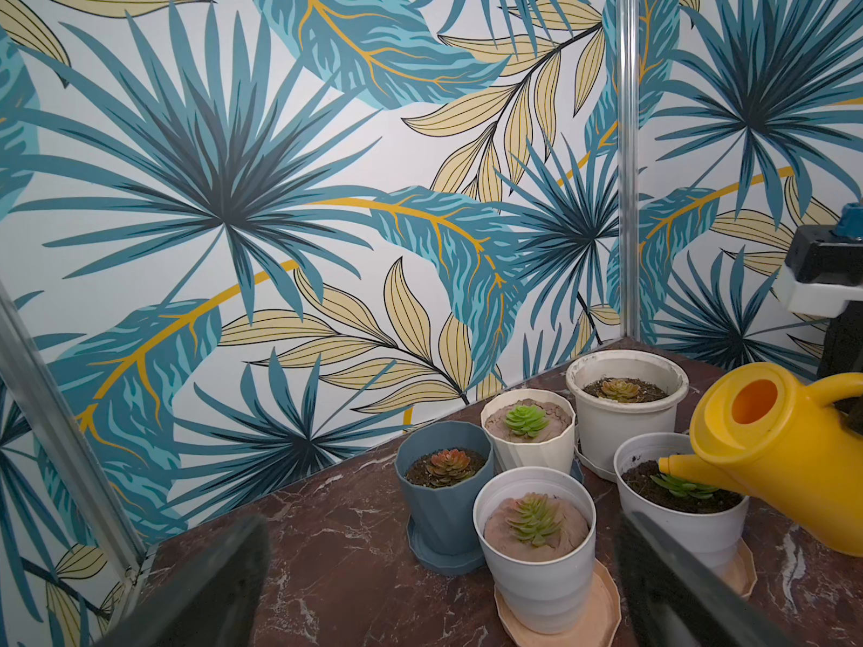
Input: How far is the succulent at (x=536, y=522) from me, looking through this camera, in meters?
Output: 0.397 m
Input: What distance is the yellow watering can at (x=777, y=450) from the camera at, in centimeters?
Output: 26.7 cm
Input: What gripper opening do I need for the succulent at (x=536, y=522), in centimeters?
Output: 5.9 cm
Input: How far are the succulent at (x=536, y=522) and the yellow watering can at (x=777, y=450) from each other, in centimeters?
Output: 22.6 cm
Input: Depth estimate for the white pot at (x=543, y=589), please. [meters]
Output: 0.349 m
